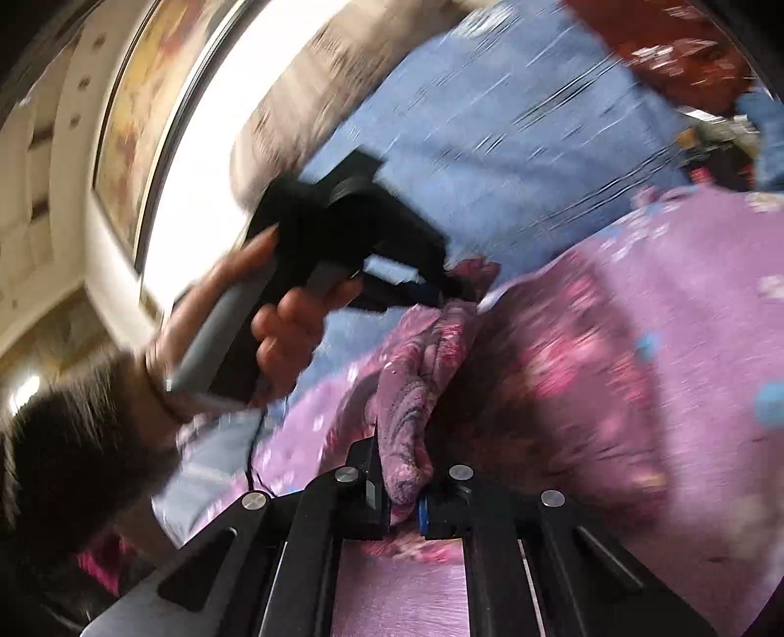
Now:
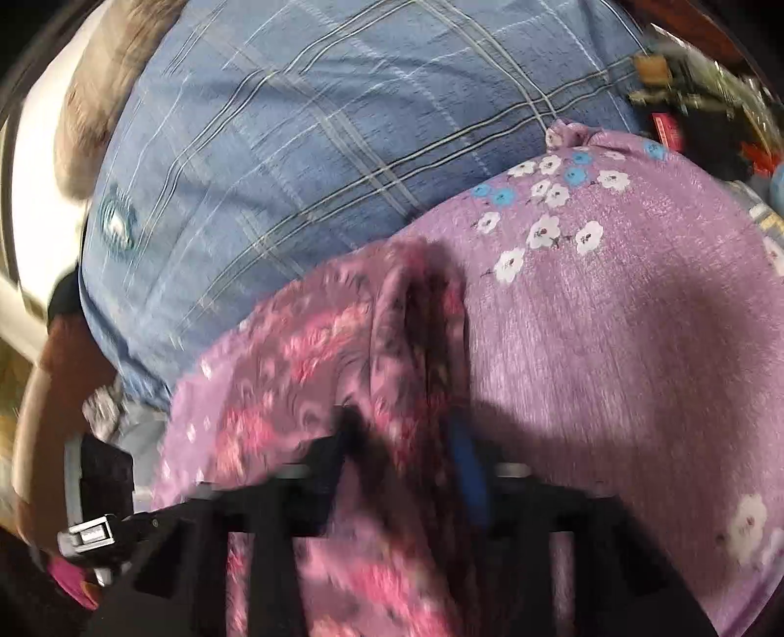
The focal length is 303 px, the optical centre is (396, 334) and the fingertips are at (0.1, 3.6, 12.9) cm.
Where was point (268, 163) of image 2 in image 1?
[463, 207]
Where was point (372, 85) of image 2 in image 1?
[531, 165]
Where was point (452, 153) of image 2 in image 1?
[584, 210]
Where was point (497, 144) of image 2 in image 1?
[609, 205]
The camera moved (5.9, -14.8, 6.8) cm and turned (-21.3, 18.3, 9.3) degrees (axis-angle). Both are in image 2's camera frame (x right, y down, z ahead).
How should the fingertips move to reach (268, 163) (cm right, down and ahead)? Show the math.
Same point in image 1: (463, 207)
Lens distortion: too large to triangulate
Depth: about 22.8 cm
Right of the camera: about -11.8 cm
Down from the camera: about -15.8 cm
From the fingertips = (right, down, depth) - fingertips = (-11.8, -15.8, 22.8) - (0.1, 3.6, 12.9) = (-11.9, -19.4, 9.9) cm
Would the fingertips close on that exact spot? no
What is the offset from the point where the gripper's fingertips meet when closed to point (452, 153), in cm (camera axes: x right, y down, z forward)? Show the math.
Same point in image 1: (584, 210)
Lens distortion: too large to triangulate
Depth: about 20.3 cm
Right of the camera: about 4.4 cm
Down from the camera: about -14.2 cm
From the fingertips = (right, down, depth) - fingertips = (4.4, -14.2, 20.3) - (0.1, 3.6, 12.9) = (4.3, -17.8, 7.4) cm
Would the fingertips close on that exact spot? no
